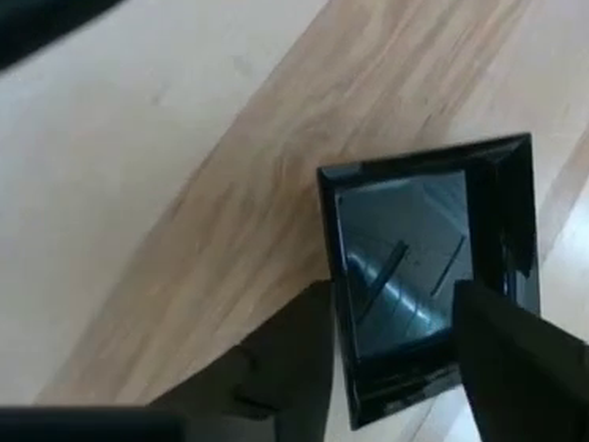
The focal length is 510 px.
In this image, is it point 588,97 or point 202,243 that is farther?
point 588,97

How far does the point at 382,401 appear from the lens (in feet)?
0.42

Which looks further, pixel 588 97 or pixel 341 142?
pixel 588 97

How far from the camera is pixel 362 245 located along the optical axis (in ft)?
0.40

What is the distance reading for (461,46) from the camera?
13.6 cm

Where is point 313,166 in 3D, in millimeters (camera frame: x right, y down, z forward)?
(5, -13, 125)

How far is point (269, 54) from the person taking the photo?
0.386 ft

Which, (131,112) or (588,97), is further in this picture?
(588,97)

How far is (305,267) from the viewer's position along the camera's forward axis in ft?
0.42

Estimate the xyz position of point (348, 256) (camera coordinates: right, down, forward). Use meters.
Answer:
(0.013, 0.008, 0.121)

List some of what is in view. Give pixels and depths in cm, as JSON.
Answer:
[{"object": "small square black plate", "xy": [430, 267], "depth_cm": 12.8}]

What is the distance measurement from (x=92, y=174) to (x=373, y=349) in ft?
0.25

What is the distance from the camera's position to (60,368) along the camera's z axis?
0.368 feet

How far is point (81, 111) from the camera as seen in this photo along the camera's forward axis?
0.11m

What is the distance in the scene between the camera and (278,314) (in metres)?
0.09

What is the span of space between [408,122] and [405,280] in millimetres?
42

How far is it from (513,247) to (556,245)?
0.127 feet

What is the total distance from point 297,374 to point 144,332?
5.9 centimetres
